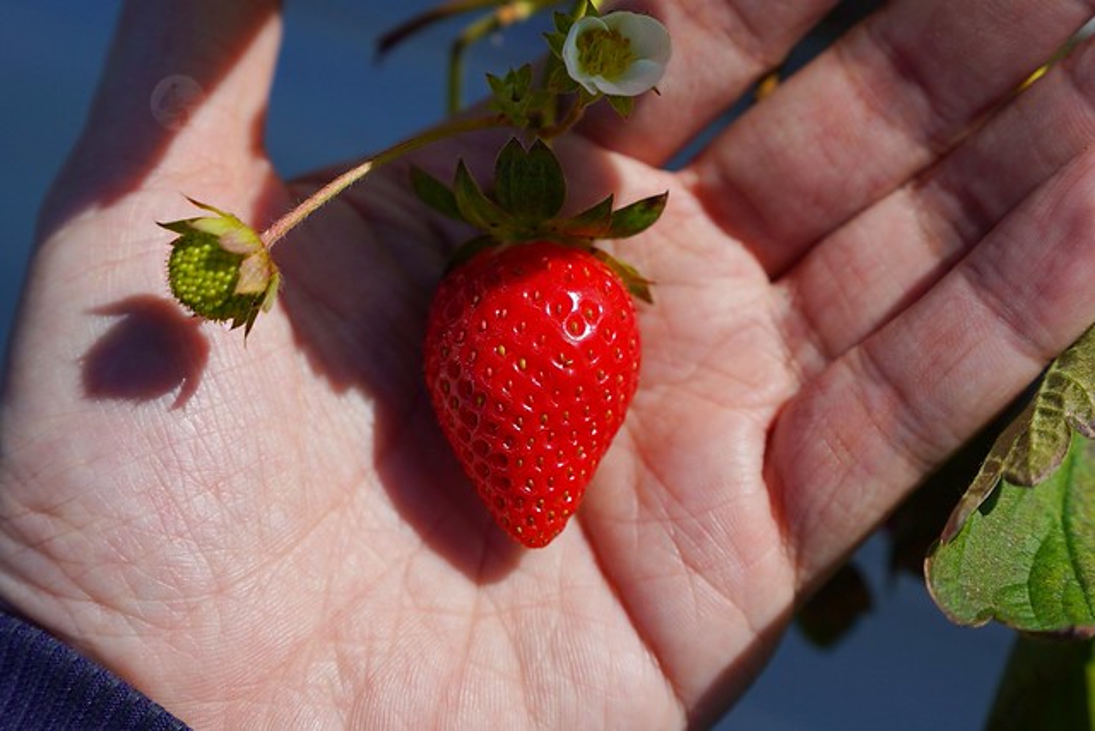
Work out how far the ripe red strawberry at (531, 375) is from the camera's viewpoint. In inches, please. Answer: 10.9
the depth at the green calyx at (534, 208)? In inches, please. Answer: 11.0
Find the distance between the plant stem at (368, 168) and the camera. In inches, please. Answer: 10.6
